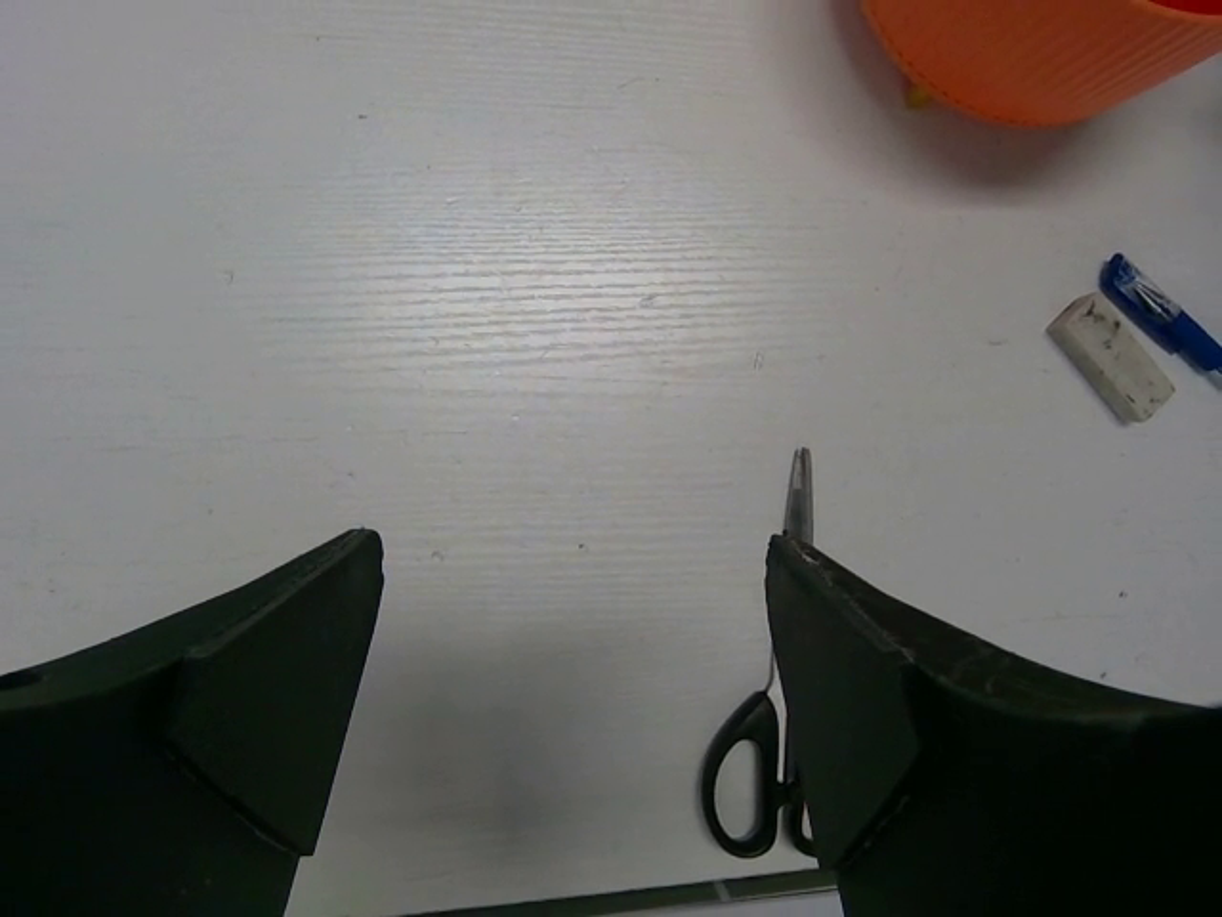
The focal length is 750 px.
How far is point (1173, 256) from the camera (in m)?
0.317
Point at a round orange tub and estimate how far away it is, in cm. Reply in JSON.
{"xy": [1016, 62], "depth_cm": 24.8}
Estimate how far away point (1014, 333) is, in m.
0.307
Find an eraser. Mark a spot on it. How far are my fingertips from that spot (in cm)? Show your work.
Where the fingertips would meet: at (569, 550), depth ≈ 14.9 cm
Eraser: at (1093, 333), depth ≈ 30.0 cm
Forward = object depth - fingertip depth = 30.0 - 14.9 = 15.1 cm
Right of the fingertips ≈ 20.6 cm
Down from the fingertips ≈ -7.0 cm
Distance = sqrt(forward^2 + right^2 + down^2) = sqrt(15.1^2 + 20.6^2 + (-7.0)^2) = 26.5 cm
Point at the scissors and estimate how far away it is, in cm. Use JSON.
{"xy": [757, 725], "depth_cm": 28.8}
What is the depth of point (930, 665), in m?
0.081
